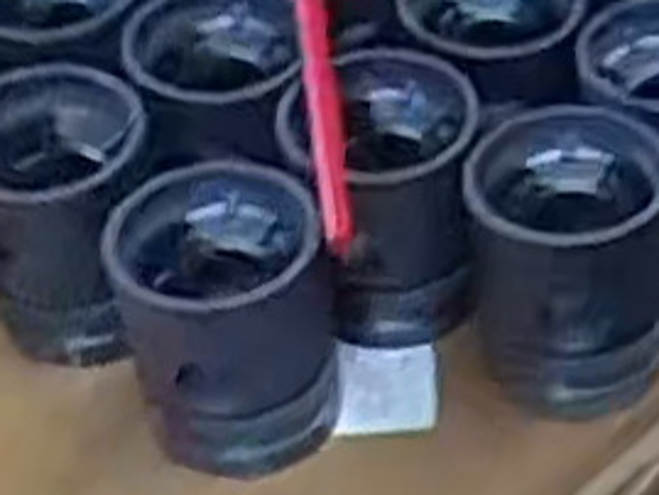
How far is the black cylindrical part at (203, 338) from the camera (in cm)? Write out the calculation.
Endpoints: (221, 161), (221, 477)
Actual size ≈ 14.5 cm
Size in pixels = 477 − 161 = 316 px
Focal length ≈ 1660 px
Depth = focal length × actual size ÷ size in pixels = 1660 × 14.5 ÷ 316 = 76.2 cm
